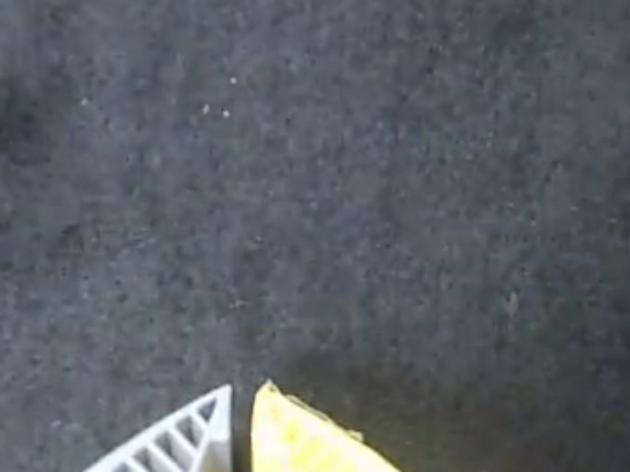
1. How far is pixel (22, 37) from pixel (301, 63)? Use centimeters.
4.9 cm
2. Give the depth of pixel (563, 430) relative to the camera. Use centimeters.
13.2 cm
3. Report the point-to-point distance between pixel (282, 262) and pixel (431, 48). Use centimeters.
4.3 cm
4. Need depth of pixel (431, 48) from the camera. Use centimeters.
14.1 cm
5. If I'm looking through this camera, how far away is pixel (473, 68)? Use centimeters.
14.1 cm
